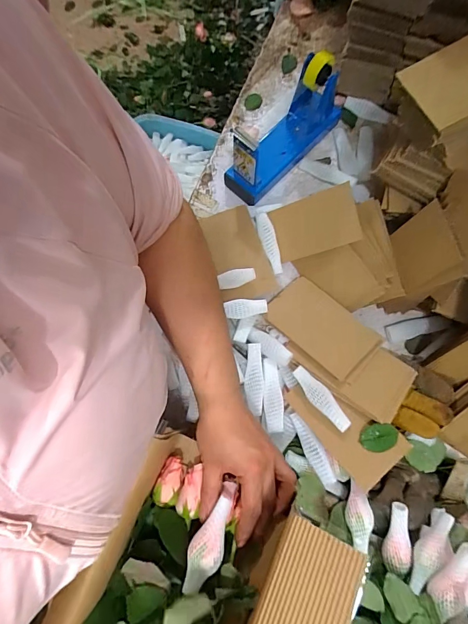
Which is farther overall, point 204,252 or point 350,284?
point 350,284

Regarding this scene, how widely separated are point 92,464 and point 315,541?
0.171 metres

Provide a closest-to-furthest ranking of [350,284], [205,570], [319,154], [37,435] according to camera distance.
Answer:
[37,435]
[205,570]
[350,284]
[319,154]

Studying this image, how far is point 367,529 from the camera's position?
40.6 centimetres

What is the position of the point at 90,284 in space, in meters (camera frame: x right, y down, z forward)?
(-0.073, -0.014, 0.179)

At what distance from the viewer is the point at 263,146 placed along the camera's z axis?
554mm

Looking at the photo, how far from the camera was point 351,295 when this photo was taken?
480 millimetres

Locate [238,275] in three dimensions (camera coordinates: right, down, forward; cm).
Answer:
(0.7, -5.0, 48.7)

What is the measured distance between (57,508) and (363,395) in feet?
1.170

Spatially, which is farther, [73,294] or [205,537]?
[205,537]

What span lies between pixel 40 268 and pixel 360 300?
412 millimetres

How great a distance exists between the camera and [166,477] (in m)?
0.357

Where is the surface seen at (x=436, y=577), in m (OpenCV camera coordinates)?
(0.208, 0.274, 0.362)

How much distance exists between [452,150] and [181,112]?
1.705m

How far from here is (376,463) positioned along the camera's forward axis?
416 mm

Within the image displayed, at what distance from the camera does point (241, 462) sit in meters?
0.331

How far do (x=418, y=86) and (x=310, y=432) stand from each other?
411 mm

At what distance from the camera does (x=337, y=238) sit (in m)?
0.481

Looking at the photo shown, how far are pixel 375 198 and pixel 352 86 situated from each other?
239mm

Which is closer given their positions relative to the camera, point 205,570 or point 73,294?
point 73,294

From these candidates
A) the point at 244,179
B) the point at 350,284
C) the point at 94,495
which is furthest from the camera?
the point at 244,179

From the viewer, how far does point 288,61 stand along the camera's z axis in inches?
25.27

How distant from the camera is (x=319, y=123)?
56.8 centimetres
